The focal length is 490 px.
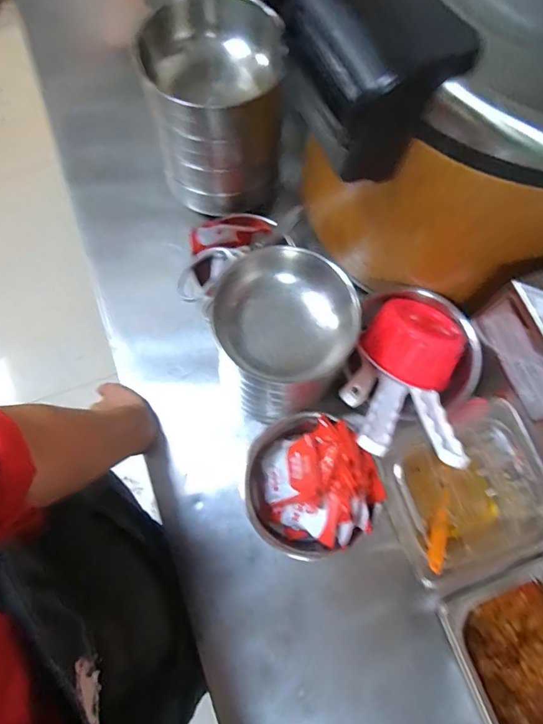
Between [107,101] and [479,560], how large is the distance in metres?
0.852

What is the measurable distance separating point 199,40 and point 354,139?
31.7cm

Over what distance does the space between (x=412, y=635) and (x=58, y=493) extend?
41.7 cm

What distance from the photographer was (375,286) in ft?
1.994

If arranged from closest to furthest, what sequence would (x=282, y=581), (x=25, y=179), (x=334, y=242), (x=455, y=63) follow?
(x=455, y=63)
(x=282, y=581)
(x=334, y=242)
(x=25, y=179)

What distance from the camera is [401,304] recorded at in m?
0.570

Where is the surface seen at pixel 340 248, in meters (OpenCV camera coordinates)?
(0.090, -0.149, 0.641)

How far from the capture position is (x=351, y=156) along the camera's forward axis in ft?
1.330

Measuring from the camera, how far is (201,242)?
0.634m

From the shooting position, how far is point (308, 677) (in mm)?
554

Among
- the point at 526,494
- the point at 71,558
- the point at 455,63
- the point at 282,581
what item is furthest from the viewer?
the point at 282,581

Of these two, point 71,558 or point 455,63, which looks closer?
point 455,63

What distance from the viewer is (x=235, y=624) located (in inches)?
22.18

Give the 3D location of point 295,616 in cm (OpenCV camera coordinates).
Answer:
(2.7, 29.3, 56.7)

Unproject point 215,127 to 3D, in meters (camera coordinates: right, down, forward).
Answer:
(-0.061, -0.257, 0.535)

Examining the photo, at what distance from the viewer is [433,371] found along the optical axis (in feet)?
1.781

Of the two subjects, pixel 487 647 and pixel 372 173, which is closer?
pixel 372 173

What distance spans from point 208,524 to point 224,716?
202 mm

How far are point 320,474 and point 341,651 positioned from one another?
210 millimetres

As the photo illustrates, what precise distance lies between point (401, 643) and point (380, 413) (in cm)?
26.8

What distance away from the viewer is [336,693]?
54.9 cm

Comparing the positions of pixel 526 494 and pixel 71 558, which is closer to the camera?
pixel 71 558

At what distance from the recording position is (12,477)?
1.105 ft
